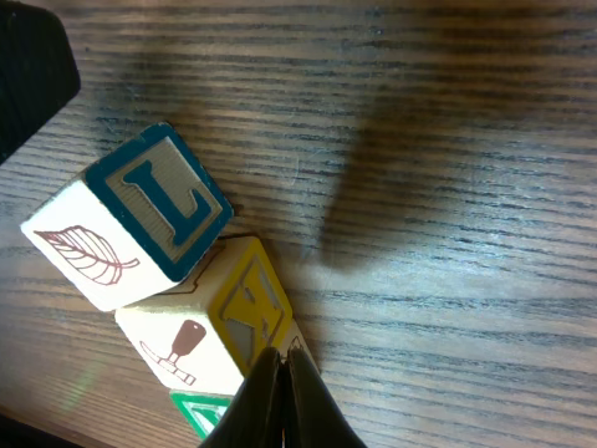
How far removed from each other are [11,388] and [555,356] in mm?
298

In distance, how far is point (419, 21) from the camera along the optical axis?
0.070 meters

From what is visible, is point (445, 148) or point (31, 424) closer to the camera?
point (445, 148)

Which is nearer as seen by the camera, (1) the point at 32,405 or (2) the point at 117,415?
(2) the point at 117,415

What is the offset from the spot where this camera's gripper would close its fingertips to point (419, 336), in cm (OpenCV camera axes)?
(3.7, -0.4, 1.7)

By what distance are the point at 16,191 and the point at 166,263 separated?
0.086m

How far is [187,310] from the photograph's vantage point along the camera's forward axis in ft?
0.291

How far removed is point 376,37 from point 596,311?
76mm

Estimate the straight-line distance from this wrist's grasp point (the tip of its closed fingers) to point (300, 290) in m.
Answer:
0.027

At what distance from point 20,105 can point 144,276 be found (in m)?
0.039

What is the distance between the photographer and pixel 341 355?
12.7 cm

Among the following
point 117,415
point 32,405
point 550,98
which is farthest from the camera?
point 32,405

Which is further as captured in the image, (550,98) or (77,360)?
(77,360)

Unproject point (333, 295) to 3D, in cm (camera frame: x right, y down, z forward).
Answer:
(1.0, 2.0, 11.3)

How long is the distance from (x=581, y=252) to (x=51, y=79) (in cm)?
10.8

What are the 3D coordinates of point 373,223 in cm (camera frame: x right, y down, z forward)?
(1.8, 0.0, 9.5)

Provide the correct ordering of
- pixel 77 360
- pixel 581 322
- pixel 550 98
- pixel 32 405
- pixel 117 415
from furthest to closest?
pixel 32 405 → pixel 117 415 → pixel 77 360 → pixel 581 322 → pixel 550 98

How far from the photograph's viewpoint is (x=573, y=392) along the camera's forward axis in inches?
4.16

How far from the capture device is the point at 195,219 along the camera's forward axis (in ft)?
0.308

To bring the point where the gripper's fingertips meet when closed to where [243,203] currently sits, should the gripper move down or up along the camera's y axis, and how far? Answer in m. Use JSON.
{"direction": "up", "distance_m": 0.040}

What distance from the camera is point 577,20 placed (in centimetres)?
6.3

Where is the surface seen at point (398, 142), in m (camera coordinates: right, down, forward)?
(0.020, -0.017, 0.083)

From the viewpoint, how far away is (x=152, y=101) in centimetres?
9.5

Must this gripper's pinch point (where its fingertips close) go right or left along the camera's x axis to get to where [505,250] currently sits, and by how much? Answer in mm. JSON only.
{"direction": "right", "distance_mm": 49}

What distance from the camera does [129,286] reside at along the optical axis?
0.287 ft

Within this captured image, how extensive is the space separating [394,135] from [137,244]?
5.6 cm

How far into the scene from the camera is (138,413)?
20.5 centimetres
